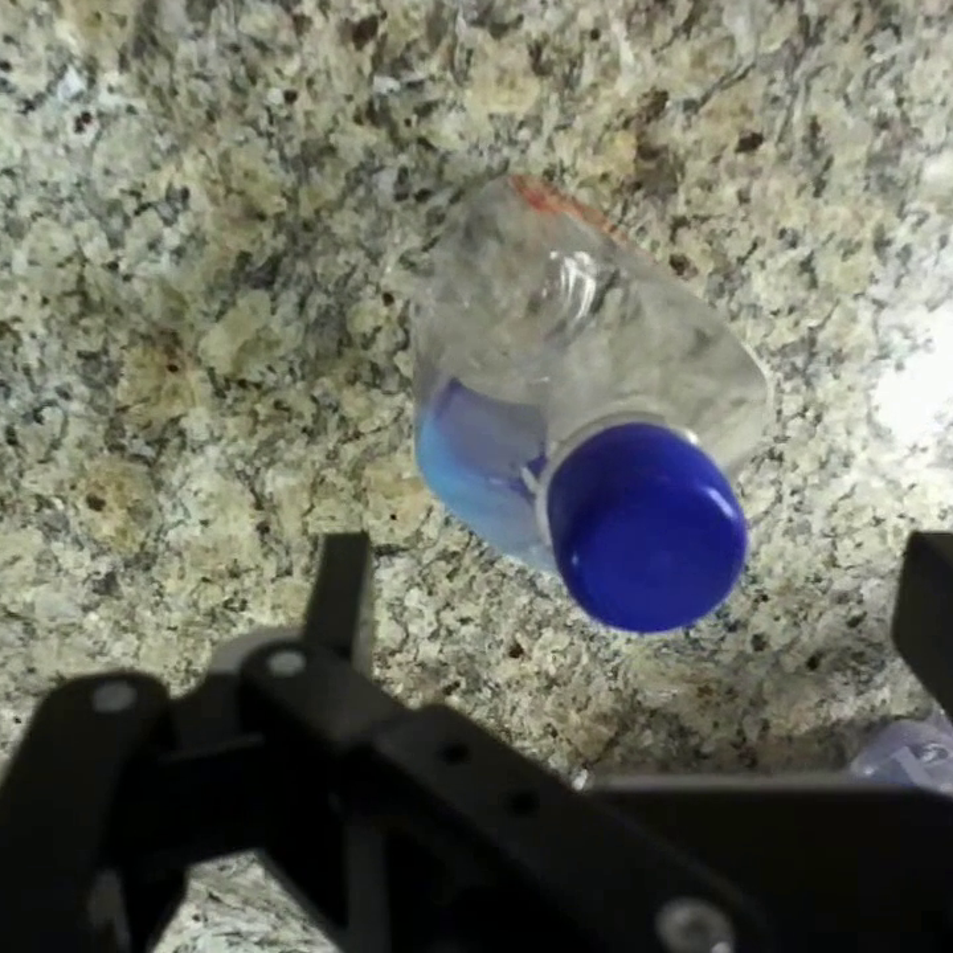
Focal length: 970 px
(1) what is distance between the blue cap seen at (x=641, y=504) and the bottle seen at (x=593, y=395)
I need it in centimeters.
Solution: 3.8
